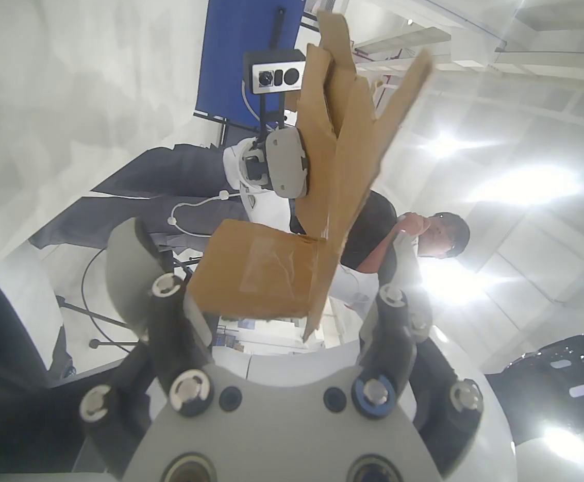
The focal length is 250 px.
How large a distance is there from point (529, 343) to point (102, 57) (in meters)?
6.16

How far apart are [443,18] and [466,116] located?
7.560 ft

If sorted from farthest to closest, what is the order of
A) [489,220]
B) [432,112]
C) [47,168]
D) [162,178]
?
[432,112]
[489,220]
[162,178]
[47,168]

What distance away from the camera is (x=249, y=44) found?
0.55m

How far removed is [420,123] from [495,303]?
5.00 m

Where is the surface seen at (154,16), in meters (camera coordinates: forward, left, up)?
(0.263, 0.164, 0.269)

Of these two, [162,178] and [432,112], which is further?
[432,112]

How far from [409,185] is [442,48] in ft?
13.39

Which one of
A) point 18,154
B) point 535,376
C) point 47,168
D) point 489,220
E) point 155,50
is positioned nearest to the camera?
point 18,154

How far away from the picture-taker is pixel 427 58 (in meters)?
0.09

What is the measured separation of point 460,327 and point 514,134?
3946 mm

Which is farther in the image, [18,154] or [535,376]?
[535,376]

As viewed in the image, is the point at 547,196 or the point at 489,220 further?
the point at 489,220

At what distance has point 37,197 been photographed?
171mm

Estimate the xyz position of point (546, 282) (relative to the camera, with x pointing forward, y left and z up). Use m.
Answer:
(4.018, -4.290, -0.716)

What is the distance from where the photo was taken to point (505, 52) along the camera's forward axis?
15.976ft

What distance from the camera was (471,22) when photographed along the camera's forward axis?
5066 millimetres

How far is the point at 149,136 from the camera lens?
0.34 meters

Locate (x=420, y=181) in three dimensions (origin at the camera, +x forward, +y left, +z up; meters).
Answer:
(6.481, -3.409, 1.565)

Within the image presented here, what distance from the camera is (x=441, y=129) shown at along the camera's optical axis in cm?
608.0

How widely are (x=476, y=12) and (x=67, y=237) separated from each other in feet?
26.65

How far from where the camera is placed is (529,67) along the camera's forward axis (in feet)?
13.75

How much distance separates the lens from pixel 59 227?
765 millimetres
